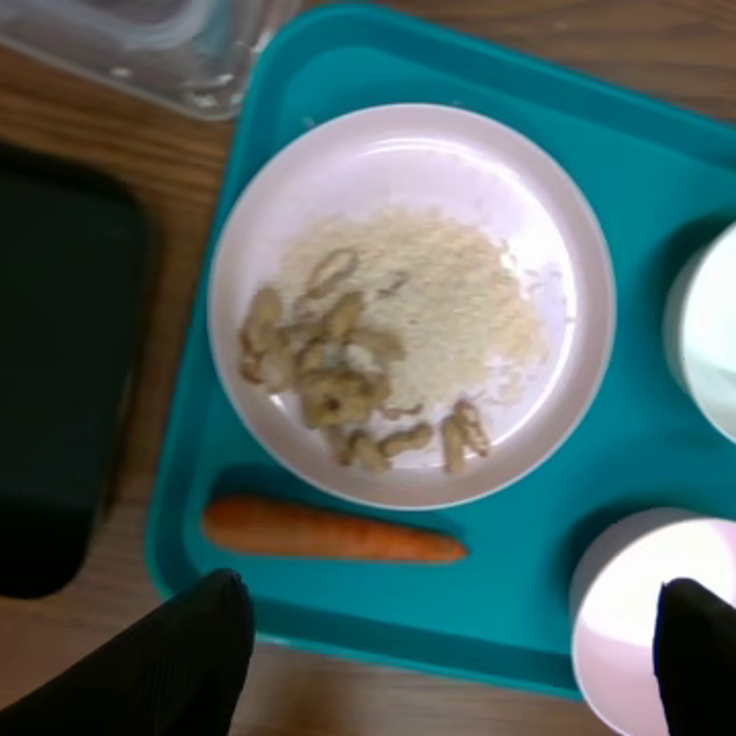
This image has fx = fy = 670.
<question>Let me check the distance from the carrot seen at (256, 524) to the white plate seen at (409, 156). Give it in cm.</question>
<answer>around 18.4 cm</answer>
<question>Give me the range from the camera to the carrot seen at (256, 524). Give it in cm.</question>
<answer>around 30.5 cm</answer>
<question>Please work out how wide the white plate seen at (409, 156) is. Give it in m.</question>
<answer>around 0.187 m</answer>
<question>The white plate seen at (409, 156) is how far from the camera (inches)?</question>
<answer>around 12.1 in</answer>
